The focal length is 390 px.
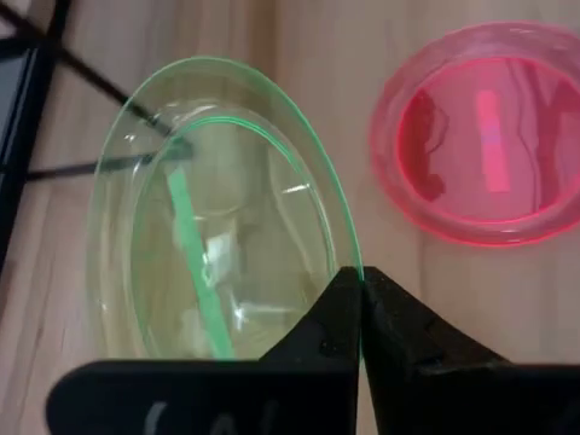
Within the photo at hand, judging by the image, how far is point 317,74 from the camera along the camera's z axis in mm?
320

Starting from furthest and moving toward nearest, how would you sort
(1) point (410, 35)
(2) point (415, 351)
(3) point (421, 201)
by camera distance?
(1) point (410, 35) > (3) point (421, 201) > (2) point (415, 351)

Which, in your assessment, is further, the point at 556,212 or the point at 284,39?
the point at 284,39

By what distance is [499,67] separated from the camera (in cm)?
26.0

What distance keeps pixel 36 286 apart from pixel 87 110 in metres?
0.178

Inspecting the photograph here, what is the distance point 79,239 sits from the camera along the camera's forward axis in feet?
1.209

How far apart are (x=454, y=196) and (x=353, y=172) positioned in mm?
73

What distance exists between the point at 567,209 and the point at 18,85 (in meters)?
0.521

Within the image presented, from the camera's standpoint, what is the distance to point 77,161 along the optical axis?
40.0 centimetres

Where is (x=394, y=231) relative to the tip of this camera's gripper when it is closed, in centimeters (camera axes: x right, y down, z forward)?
(5.0, -1.1, 15.1)

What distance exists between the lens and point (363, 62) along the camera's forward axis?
0.306 meters

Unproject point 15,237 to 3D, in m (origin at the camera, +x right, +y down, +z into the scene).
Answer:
(-0.263, 0.019, 0.402)

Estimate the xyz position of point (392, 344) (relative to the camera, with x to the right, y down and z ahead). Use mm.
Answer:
(18, 23, 69)

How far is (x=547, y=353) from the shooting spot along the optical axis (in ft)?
0.670

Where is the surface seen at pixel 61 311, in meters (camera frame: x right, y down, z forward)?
(-0.194, 0.080, 0.352)

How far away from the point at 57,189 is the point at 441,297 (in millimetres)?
366

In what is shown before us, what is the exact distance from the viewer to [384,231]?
0.261 metres

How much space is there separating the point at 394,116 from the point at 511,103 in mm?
79

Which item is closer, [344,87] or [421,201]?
[421,201]

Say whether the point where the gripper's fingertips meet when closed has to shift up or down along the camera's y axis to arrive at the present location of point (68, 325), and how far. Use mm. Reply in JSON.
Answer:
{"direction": "down", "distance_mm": 70}

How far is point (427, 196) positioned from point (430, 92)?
3.14 inches

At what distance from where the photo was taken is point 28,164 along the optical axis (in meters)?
0.425

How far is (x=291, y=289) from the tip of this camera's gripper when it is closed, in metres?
0.025

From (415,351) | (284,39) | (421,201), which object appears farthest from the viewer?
(284,39)

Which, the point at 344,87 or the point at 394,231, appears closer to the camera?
the point at 394,231

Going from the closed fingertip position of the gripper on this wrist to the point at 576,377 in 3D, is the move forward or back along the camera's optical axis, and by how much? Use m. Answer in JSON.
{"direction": "back", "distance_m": 0.076}

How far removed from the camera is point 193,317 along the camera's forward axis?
13.9cm
